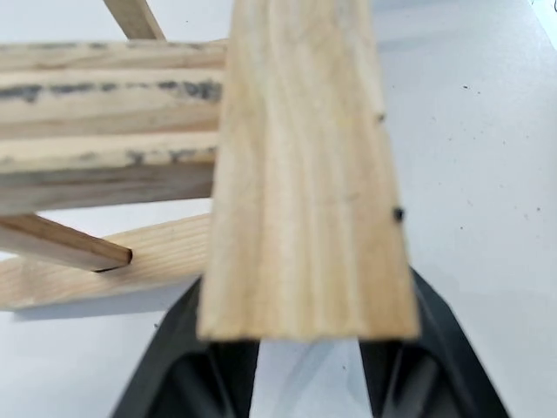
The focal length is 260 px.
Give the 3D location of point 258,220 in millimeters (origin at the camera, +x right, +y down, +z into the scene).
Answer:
(-6, 0, 57)

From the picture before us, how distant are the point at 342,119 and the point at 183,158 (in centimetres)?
4.0

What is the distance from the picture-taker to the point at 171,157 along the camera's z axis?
0.062 metres

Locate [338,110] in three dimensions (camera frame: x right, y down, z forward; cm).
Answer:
(1.3, -2.8, 6.6)

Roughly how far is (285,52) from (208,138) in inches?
1.12

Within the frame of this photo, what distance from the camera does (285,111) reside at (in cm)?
6.6

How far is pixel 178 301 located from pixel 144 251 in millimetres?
95

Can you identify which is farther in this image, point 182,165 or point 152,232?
point 152,232

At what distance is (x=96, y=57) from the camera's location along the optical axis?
69 mm

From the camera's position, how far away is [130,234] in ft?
0.504

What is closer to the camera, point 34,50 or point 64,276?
point 34,50

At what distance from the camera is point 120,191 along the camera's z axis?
0.221 feet

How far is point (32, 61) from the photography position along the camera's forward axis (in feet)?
0.217

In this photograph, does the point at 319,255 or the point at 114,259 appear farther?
the point at 114,259

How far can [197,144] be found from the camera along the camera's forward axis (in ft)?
0.208

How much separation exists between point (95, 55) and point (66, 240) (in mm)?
78

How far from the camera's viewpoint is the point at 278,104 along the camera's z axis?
66 millimetres

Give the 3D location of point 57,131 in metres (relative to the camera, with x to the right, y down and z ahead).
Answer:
(-0.054, -0.021, 0.061)

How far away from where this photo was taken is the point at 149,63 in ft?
0.227

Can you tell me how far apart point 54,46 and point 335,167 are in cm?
8.1
